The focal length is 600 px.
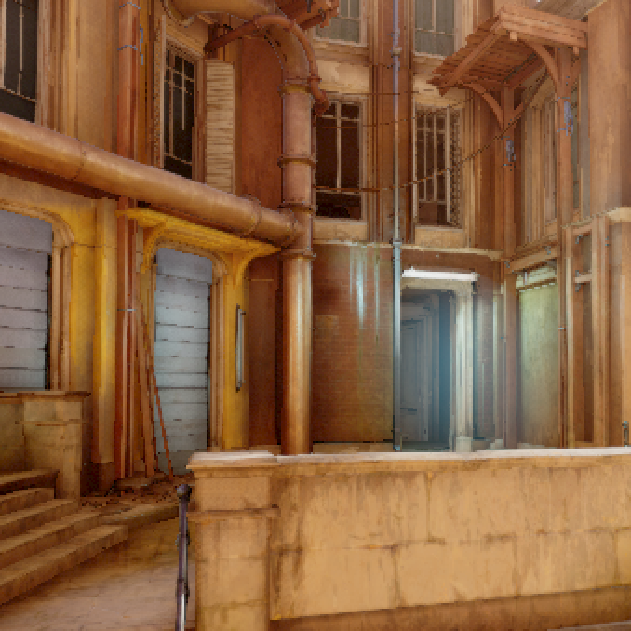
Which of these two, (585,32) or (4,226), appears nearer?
(4,226)

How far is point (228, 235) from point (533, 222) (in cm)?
663

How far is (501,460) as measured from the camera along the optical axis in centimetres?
464

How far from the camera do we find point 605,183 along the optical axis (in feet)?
34.1

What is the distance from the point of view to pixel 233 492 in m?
4.16

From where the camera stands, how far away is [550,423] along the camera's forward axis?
1137 cm

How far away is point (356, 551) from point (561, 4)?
11.4 meters

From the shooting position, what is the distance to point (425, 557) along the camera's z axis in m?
4.46

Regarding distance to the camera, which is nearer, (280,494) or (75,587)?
(280,494)

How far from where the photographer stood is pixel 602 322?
386 inches

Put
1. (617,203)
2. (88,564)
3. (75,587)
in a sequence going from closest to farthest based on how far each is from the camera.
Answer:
(75,587) < (88,564) < (617,203)

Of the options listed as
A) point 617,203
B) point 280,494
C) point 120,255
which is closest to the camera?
point 280,494

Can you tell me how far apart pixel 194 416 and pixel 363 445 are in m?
3.47

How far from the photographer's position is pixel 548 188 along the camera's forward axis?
12722 mm

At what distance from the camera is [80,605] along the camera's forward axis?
458 centimetres

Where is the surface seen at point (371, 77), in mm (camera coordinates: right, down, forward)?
(1253, -5011, 13151)

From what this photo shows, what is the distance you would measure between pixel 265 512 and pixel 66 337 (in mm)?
5918

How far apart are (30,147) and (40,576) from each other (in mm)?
5011

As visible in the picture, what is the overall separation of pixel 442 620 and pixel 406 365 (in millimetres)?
11537

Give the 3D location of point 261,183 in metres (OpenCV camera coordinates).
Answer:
(-1.00, -2.53, 12.05)

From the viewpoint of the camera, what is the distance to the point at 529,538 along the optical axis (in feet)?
15.2

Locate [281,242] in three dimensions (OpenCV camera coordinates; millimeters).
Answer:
(-570, -1286, 11217)
